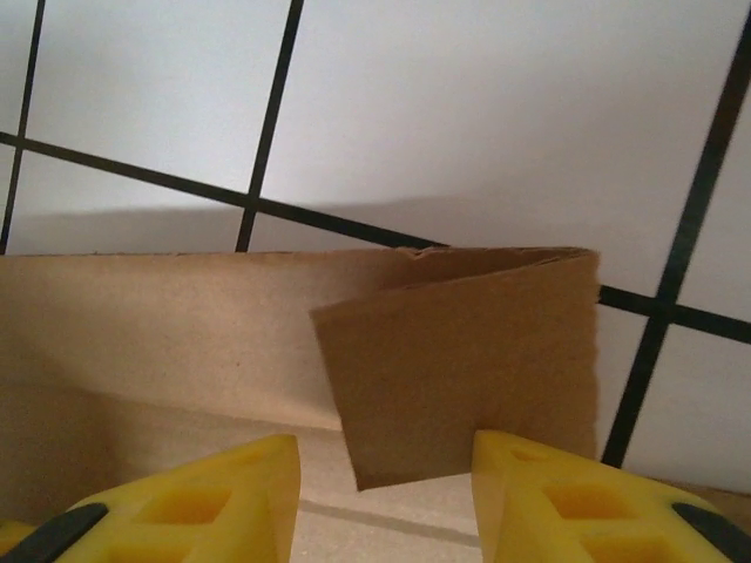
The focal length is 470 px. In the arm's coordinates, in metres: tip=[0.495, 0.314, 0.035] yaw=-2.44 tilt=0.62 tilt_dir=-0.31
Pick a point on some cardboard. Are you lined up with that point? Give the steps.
Cardboard: at (207, 333)
Where the gripper would land if lowered straight down: (396, 447)
Gap right in the image ≈ -0.056 m
Gap up in the image ≈ 0.024 m
Image right, in the arm's axes = (cos(yaw), sin(yaw)) = (cos(-2.44), sin(-2.44)) = (-0.764, -0.645)
Image up, in the arm's axes = (-sin(yaw), cos(yaw)) = (0.645, -0.764)
Move = gap right * image right + gap up * image up = -0.056 * (-0.764, -0.645) + 0.024 * (0.645, -0.764) = (0.058, 0.018) m
Target = tip + move = (0.495, 0.314) + (0.058, 0.018) = (0.553, 0.332) m
Distance to move = sqrt(0.058^2 + 0.018^2) = 0.061 m
Lined up (within 0.02 m)? 0.061 >= 0.02, so no
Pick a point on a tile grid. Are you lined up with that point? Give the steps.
Tile grid: at (661, 310)
Where the gripper would land if lowered straight down: (396, 447)
Gap right in the image ≈ 0.052 m
Gap up in the image ≈ 0.028 m
Image right, in the arm's axes = (cos(yaw), sin(yaw)) = (cos(-2.44), sin(-2.44)) = (-0.764, -0.645)
Image up, in the arm's axes = (-sin(yaw), cos(yaw)) = (0.645, -0.764)
Move = gap right * image right + gap up * image up = 0.052 * (-0.764, -0.645) + 0.028 * (0.645, -0.764) = (-0.022, -0.055) m
Target = tip + move = (0.495, 0.314) + (-0.022, -0.055) = (0.473, 0.259) m
Distance to move = sqrt((-0.022)^2 + (-0.055)^2) = 0.059 m
Lined up (within 0.02 m)? 0.059 >= 0.02, so no
